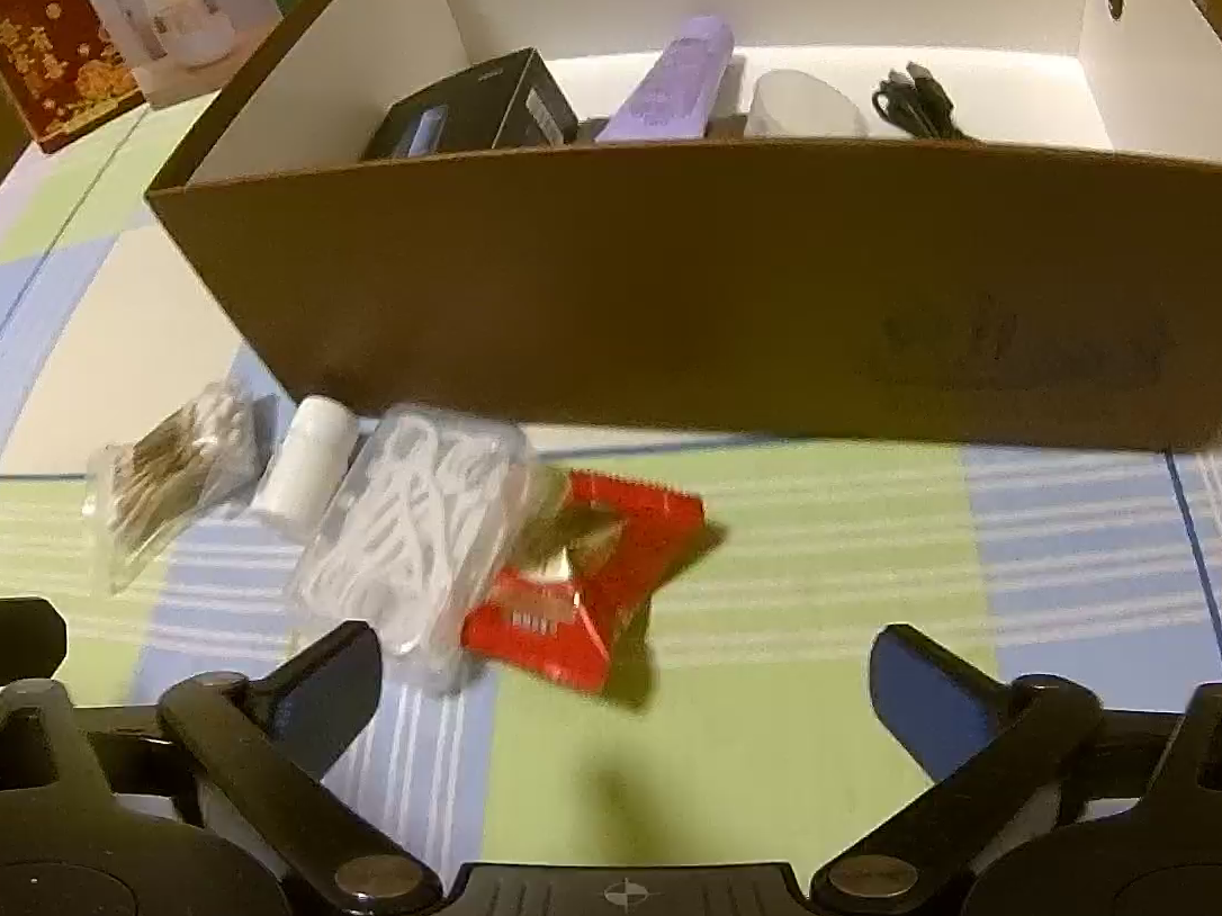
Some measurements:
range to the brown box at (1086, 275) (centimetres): 18.8
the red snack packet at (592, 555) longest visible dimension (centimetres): 6.5
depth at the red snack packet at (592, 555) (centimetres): 23.5
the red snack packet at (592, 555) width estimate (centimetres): 4.2
